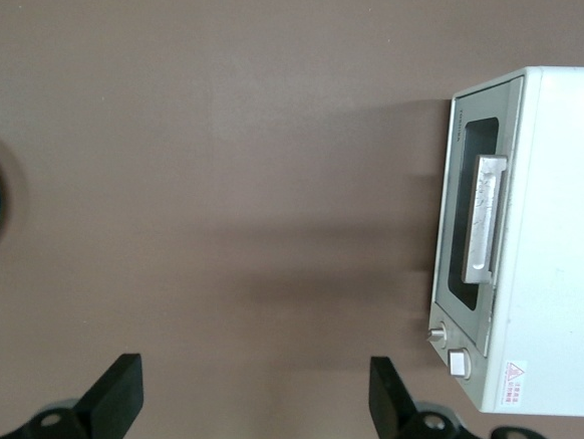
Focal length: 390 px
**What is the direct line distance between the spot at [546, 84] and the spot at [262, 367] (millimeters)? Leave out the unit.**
536

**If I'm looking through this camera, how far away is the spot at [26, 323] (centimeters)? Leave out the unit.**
61.8

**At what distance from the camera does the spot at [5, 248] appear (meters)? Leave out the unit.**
0.598

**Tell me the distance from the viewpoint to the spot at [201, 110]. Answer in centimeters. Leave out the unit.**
56.2

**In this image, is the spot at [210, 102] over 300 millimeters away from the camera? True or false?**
true

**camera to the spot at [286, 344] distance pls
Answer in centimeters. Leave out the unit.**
62.1

